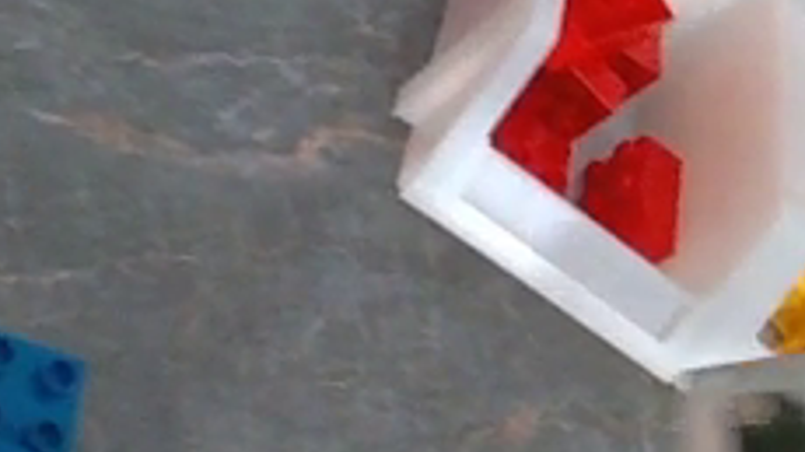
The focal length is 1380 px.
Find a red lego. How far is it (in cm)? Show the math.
Position in the image: (631, 190)
Opposite edges: (582, 195), (676, 200)
Apparent size = √((676 − 582)² + (200 − 195)²) = 94 px
Physical size ≈ 3.5 cm
Distance = focal length × physical size / apparent size = 1380 × 3.5 / 94 = 51.4 cm
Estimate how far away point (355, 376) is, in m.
0.42
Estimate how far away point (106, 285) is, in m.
0.38
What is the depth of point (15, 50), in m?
0.40
